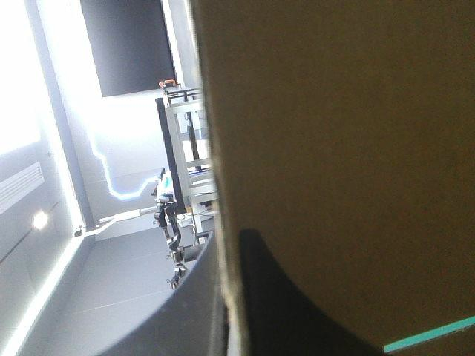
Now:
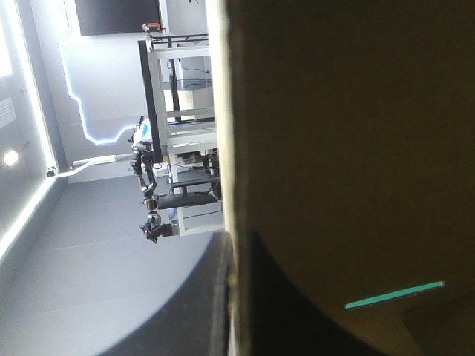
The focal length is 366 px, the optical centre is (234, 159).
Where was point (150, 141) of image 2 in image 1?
[172, 192]
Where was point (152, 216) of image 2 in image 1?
[179, 268]
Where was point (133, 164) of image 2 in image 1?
[157, 217]
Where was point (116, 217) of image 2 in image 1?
[144, 272]
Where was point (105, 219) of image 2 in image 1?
[133, 274]
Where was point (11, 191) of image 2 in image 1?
[41, 254]
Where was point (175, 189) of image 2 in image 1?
[200, 239]
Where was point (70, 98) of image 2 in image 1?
[94, 157]
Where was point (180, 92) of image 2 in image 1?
[199, 141]
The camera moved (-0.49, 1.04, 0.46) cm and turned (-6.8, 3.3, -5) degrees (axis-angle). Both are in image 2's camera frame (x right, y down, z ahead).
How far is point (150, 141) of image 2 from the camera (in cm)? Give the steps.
Match in image 1: (172, 192)
Lens distortion: small
Without the rotation = (172, 192) rotated by (6.8, -3.3, 5) degrees = (150, 142)
Disparity in y = 142 − 141 = 1 px, too small to triangulate
Depth ≈ 230.6 cm
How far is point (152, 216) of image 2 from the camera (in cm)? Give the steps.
Match in image 1: (179, 268)
Lens distortion: small
Without the rotation = (179, 268) rotated by (6.8, -3.3, 5) degrees = (152, 217)
Disparity in y = 217 − 216 = 1 px, too small to triangulate
Depth ≈ 272.0 cm
